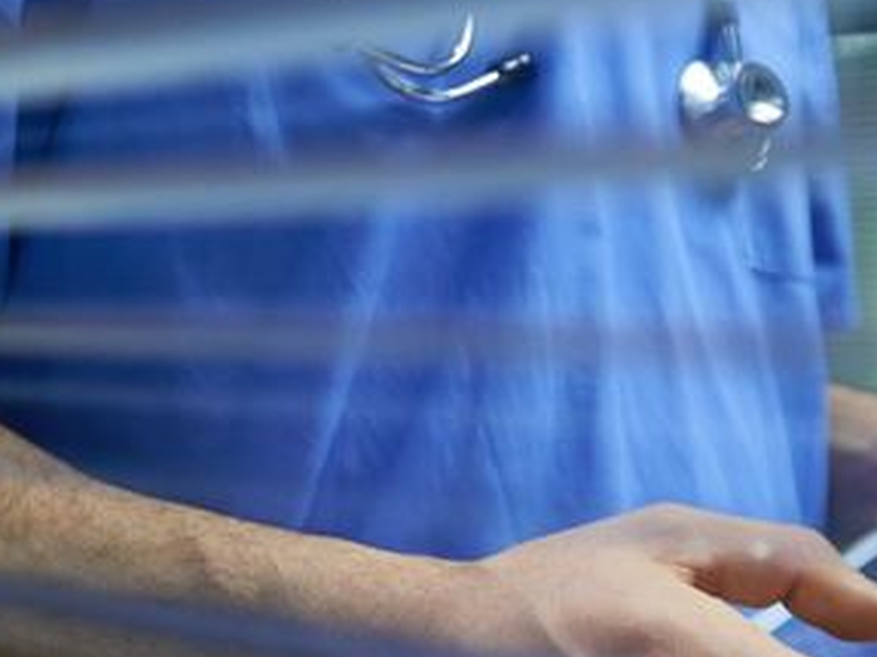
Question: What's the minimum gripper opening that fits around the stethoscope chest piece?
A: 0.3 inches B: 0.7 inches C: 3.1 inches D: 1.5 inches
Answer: D

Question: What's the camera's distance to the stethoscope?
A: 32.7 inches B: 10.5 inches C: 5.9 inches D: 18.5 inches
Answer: A

